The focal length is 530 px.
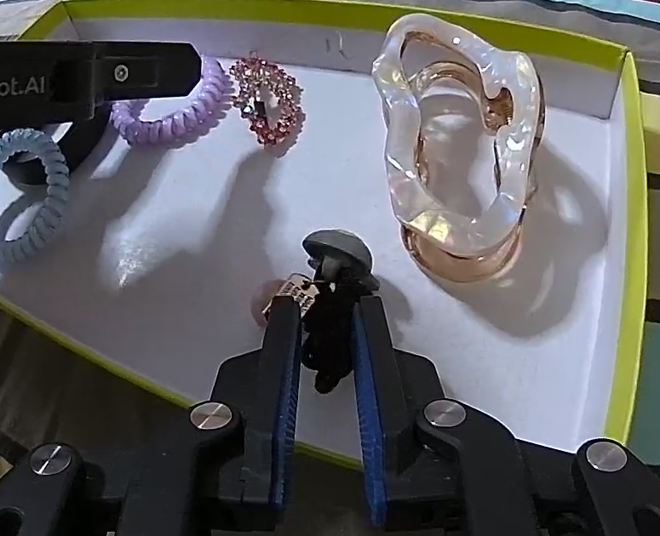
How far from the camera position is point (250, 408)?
85 millimetres

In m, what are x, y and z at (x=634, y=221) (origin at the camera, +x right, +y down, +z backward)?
(0.082, -0.010, -0.124)

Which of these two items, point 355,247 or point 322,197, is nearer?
point 355,247

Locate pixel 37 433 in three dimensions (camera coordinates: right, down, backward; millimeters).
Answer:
(-93, 58, -146)

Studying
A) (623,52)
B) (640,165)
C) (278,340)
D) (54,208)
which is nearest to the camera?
(278,340)

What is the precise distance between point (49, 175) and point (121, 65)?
0.060 meters

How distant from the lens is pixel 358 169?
0.180 meters

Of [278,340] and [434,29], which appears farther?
[434,29]

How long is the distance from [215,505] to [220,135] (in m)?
0.158

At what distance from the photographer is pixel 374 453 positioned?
0.078 metres

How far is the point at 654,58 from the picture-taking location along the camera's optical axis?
189mm

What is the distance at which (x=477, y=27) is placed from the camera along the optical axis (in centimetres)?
16.9

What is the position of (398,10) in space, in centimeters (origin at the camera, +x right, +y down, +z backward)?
(2.6, -9.5, -17.7)

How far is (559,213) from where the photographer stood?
0.160 meters

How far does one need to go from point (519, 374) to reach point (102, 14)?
0.816 ft

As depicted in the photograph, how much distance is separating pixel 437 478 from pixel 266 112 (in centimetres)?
15.9

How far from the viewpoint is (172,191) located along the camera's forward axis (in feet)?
0.615

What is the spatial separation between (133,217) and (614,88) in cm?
18.4

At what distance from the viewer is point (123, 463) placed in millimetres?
72

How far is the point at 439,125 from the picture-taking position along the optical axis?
186mm

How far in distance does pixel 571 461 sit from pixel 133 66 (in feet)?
0.512

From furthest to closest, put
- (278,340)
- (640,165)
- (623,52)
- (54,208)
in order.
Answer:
(54,208)
(623,52)
(640,165)
(278,340)
